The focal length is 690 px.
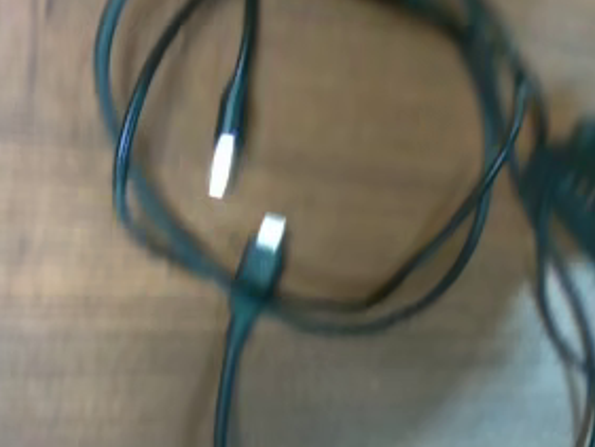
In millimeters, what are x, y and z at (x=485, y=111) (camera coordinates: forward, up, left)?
(252, 42, -71)

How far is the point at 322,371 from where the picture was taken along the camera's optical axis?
240 millimetres

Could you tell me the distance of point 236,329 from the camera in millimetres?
226

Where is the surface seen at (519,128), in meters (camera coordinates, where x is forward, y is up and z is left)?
(0.258, 0.037, -0.086)

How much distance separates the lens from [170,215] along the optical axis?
0.218 meters

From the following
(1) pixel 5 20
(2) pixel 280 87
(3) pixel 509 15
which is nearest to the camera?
(1) pixel 5 20

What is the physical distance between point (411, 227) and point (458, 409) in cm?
7.7

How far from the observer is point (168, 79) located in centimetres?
21.4

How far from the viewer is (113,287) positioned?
8.45 inches

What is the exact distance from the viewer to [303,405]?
239 mm

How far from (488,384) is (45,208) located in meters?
0.171

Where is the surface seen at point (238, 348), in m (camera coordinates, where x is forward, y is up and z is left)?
(0.227, -0.041, 0.018)

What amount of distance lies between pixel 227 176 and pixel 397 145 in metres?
0.060

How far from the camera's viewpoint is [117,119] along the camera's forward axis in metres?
0.210

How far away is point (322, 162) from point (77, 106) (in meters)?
0.074

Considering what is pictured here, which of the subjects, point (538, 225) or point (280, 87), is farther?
point (538, 225)

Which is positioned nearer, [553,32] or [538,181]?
[538,181]

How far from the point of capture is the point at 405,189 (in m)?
0.244

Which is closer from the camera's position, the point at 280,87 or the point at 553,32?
the point at 280,87

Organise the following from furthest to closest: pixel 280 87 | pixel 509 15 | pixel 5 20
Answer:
1. pixel 509 15
2. pixel 280 87
3. pixel 5 20

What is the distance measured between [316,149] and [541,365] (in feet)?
0.437

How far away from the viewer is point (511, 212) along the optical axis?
26.1 cm

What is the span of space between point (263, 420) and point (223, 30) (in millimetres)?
126
